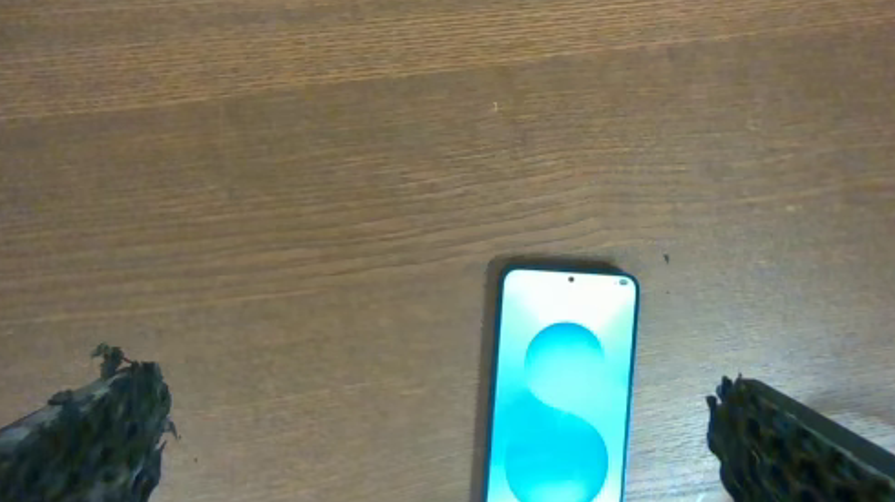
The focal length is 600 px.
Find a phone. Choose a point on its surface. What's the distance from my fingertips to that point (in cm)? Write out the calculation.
Where the fingertips would meet: at (446, 405), depth ≈ 9.5 cm
Phone: at (567, 313), depth ≈ 31.8 cm
Forward = object depth - fingertip depth = 31.8 - 9.5 = 22.3 cm
Right of the fingertips ≈ 6.3 cm
Down from the fingertips ≈ 2.9 cm
Straight-line distance = √(forward² + right² + down²) = √(22.3² + 6.3² + 2.9²) = 23.4 cm
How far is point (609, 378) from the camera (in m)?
0.320
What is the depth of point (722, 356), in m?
0.337
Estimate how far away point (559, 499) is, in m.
0.315
